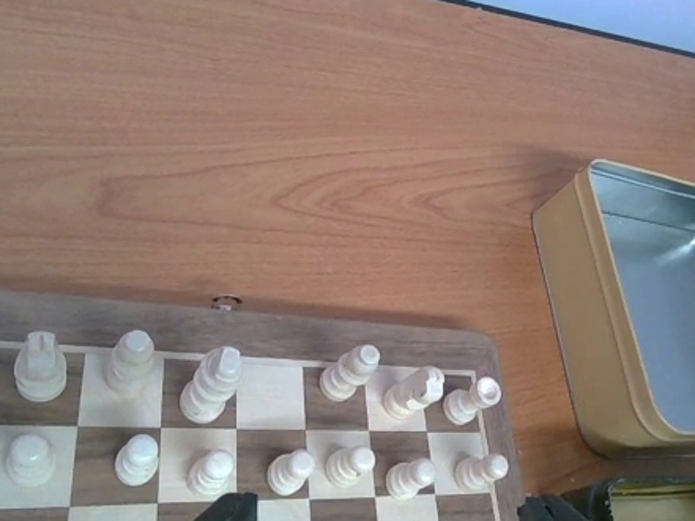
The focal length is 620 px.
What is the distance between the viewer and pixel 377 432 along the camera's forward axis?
282 mm

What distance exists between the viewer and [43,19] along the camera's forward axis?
35.4 cm

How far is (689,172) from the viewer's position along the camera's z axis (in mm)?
540

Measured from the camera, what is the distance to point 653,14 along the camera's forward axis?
631 millimetres

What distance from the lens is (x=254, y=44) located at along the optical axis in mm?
406

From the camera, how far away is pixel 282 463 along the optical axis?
9.72 inches

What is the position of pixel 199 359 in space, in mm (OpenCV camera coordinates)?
(-64, 43, 268)

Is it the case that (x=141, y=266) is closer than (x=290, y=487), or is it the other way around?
(x=290, y=487)

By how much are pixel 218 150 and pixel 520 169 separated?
0.221m

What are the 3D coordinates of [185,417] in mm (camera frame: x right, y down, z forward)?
(-67, 65, 253)

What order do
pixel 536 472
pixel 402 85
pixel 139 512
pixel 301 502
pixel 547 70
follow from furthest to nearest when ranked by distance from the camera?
pixel 547 70 > pixel 402 85 > pixel 536 472 > pixel 301 502 > pixel 139 512

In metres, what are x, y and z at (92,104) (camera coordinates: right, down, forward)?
(-0.134, -0.082, 0.339)

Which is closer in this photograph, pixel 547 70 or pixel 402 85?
pixel 402 85

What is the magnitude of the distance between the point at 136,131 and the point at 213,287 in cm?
9.8

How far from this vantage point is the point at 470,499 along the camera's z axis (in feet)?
0.923

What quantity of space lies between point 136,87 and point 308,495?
0.241 meters

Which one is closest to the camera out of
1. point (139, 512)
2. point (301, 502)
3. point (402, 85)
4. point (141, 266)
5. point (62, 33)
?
point (139, 512)

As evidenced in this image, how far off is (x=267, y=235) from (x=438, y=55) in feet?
0.741

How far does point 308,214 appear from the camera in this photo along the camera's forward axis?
0.358m

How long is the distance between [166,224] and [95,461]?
130 mm

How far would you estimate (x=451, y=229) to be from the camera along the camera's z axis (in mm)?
396

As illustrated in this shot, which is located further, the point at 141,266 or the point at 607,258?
the point at 607,258

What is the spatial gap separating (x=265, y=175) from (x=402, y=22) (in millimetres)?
197
